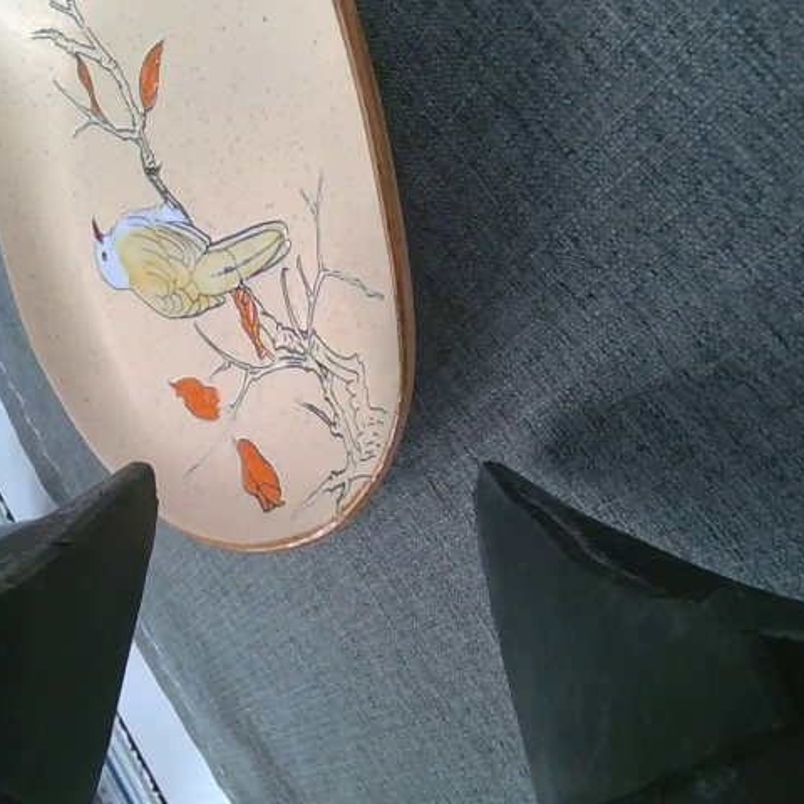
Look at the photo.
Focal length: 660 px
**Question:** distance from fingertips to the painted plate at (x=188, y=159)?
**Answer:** The fingertips are 11 centimetres from the painted plate at (x=188, y=159).

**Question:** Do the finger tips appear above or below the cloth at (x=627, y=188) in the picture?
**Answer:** In the picture, the finger tips are below the cloth at (x=627, y=188).

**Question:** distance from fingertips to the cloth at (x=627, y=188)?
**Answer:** The fingertips are 9 centimetres from the cloth at (x=627, y=188).

